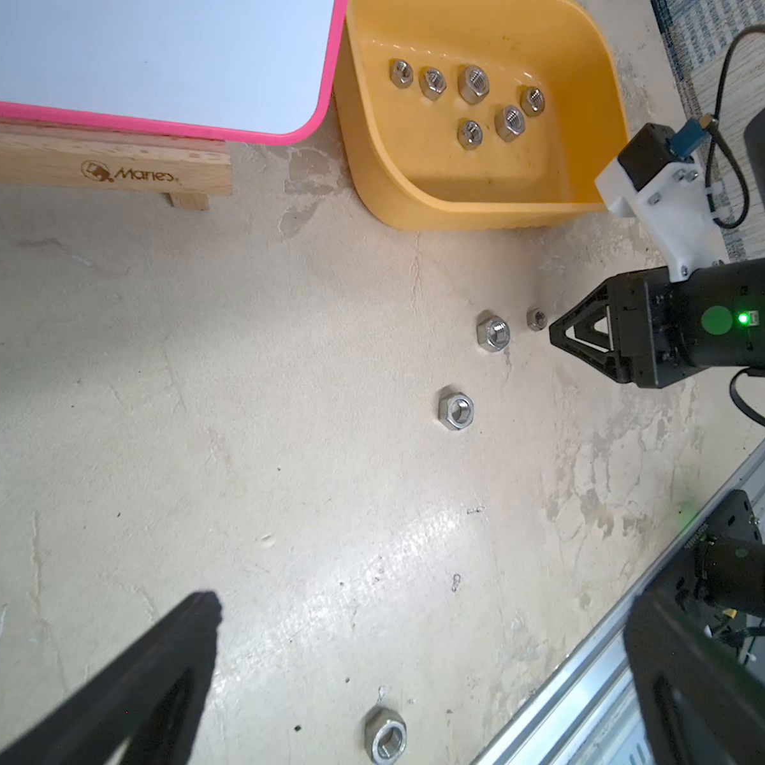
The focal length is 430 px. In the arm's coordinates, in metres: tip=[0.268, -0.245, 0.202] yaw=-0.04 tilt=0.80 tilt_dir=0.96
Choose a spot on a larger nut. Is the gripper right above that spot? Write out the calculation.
Larger nut: pixel (383, 728)
Where the gripper would land: (276, 515)
Gap right in the picture ≈ 0.070 m
Gap up in the picture ≈ -0.122 m
Picture right, in the arm's axes = (cos(yaw), sin(yaw)) = (cos(-0.04), sin(-0.04)) = (0.999, -0.040)
Picture up, in the arm's axes = (-sin(yaw), cos(yaw)) = (0.040, 0.999)
Move = gap right × picture right + gap up × picture up = 0.070 × (0.999, -0.040) + (-0.122) × (0.040, 0.999) = (0.065, -0.125) m
New position = tip + move = (0.268, -0.245) + (0.065, -0.125) = (0.333, -0.370) m
Length of the move = √(0.065² + (-0.125)²) = 0.141 m
Lined up (within 0.02 m)? 0.141 ≥ 0.02, so no
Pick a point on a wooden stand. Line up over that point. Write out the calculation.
Wooden stand: pixel (149, 155)
Where the gripper would land: (276, 515)
Gap right in the picture ≈ -0.074 m
Gap up in the picture ≈ 0.155 m
Picture right, in the arm's axes = (cos(yaw), sin(yaw)) = (cos(-0.04), sin(-0.04)) = (0.999, -0.040)
Picture up, in the arm's axes = (-sin(yaw), cos(yaw)) = (0.040, 0.999)
Move = gap right × picture right + gap up × picture up = -0.074 × (0.999, -0.040) + 0.155 × (0.040, 0.999) = (-0.068, 0.158) m
New position = tip + move = (0.268, -0.245) + (-0.068, 0.158) = (0.200, -0.087) m
Length of the move = √((-0.068)² + 0.158²) = 0.172 m
Lined up to begin with (within 0.02 m)? 0.172 ≥ 0.02, so no
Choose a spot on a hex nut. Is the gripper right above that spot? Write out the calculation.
Hex nut: pixel (456, 407)
Where the gripper would land: (276, 515)
Gap right in the picture ≈ 0.123 m
Gap up in the picture ≈ 0.065 m
Picture right, in the arm's axes = (cos(yaw), sin(yaw)) = (cos(-0.04), sin(-0.04)) = (0.999, -0.040)
Picture up, in the arm's axes = (-sin(yaw), cos(yaw)) = (0.040, 0.999)
Move = gap right × picture right + gap up × picture up = 0.123 × (0.999, -0.040) + 0.065 × (0.040, 0.999) = (0.125, 0.060) m
New position = tip + move = (0.268, -0.245) + (0.125, 0.060) = (0.393, -0.185) m
Length of the move = √(0.125² + 0.060²) = 0.139 m
Lined up (within 0.02 m)? 0.139 ≥ 0.02, so no
